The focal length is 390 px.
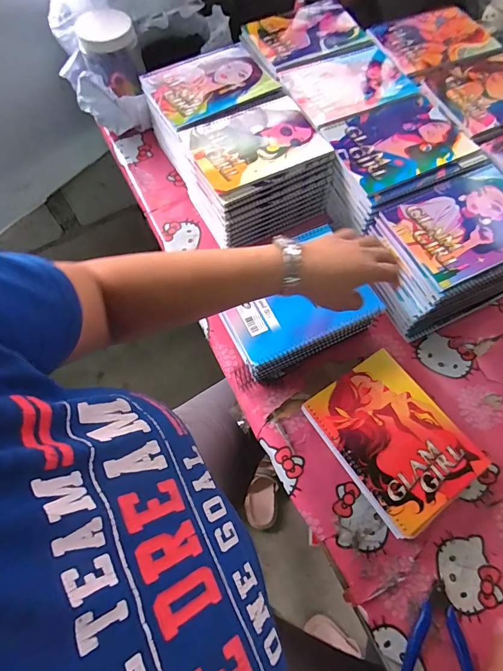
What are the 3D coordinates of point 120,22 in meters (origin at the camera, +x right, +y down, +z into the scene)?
(-0.229, -0.545, 0.714)

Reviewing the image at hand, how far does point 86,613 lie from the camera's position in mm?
181

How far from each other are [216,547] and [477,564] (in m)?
0.381

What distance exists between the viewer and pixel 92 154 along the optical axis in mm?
1054

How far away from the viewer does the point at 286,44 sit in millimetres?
736

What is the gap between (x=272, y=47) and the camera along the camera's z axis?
73.4 centimetres

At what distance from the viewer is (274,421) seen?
54.7cm

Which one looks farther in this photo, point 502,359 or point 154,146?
point 154,146

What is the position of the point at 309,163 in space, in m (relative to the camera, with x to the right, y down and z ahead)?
(0.090, -0.261, 0.611)

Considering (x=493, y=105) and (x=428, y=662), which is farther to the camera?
(x=493, y=105)

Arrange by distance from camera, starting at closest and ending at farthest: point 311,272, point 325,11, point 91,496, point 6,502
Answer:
point 6,502 → point 91,496 → point 311,272 → point 325,11

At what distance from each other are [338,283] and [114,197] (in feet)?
3.404

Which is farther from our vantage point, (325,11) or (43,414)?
(325,11)

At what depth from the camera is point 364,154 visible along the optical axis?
0.613m

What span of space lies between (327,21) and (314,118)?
28.4 cm

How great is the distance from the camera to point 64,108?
944 millimetres

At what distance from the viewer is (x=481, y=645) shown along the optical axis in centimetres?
41.9

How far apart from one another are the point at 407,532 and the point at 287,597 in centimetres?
77.3

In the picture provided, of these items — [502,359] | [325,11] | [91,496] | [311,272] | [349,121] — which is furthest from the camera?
[325,11]

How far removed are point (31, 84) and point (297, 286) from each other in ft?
2.773

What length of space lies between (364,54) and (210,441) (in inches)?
28.62

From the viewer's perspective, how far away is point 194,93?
687mm

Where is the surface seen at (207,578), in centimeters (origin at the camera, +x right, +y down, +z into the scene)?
(-2.8, 15.7, 24.7)
